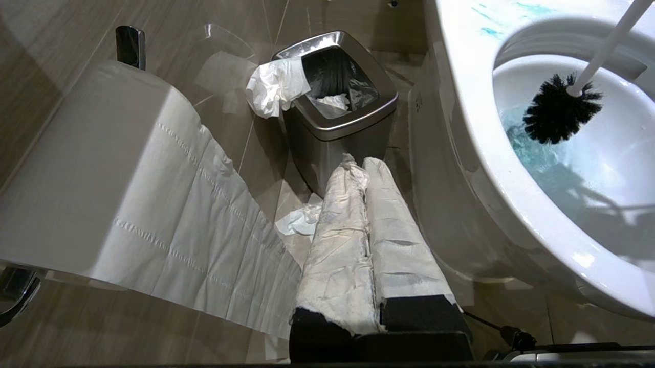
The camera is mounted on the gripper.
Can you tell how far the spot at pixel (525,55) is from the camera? 52.9 cm.
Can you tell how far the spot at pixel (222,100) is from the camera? 45.7 cm.
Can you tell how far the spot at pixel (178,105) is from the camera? 18.0 cm.
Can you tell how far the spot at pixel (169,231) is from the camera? 18.4 cm.
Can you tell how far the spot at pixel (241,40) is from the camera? 49.8 cm.
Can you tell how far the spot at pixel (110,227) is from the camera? 14.7 cm.
